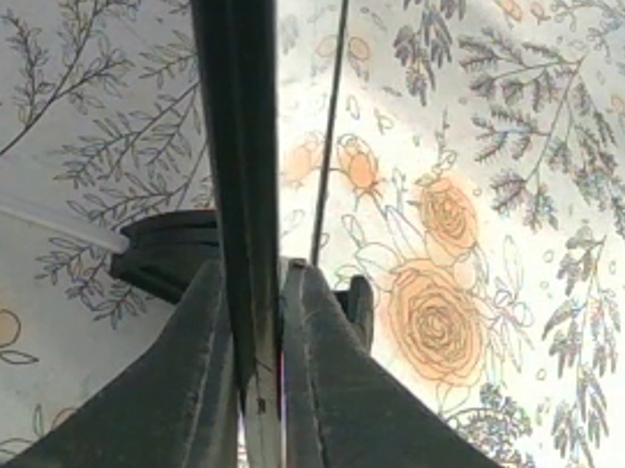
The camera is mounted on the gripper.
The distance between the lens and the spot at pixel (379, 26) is 0.353 m.
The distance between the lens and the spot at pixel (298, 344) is 0.108 m.
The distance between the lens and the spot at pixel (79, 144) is 0.258 m.
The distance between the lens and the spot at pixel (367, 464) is 0.077 m.
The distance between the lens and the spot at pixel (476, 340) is 0.322 m.
